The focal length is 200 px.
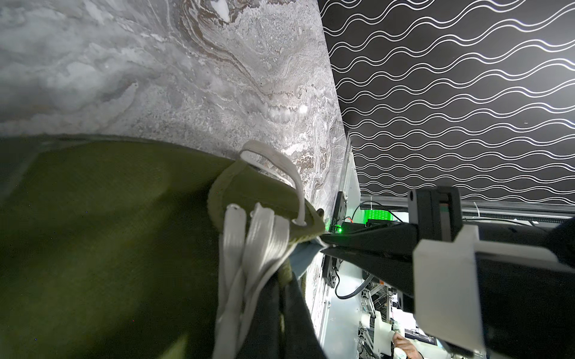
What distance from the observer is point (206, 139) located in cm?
15.2

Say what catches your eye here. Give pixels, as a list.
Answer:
- white laces (258, 242)

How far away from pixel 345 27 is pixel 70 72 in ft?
1.601

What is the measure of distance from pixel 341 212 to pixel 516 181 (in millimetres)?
482

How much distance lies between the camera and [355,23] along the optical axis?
0.429 m

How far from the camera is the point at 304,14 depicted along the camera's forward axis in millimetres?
315

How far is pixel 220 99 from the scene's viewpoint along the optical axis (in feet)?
0.541

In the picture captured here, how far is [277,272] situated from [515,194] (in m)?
0.800

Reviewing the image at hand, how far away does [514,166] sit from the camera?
50.2cm

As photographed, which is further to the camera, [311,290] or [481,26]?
[481,26]

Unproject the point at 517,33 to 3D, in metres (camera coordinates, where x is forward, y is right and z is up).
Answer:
(0.352, 0.411, 0.223)

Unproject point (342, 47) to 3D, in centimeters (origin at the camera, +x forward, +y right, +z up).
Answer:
(46.7, 13.9, 26.6)

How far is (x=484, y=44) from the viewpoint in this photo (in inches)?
14.83

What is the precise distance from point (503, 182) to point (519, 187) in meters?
0.039

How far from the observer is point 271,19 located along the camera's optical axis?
231mm

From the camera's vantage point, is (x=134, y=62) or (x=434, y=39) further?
(x=434, y=39)

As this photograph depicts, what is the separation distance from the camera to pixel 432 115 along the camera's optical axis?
49.2 cm
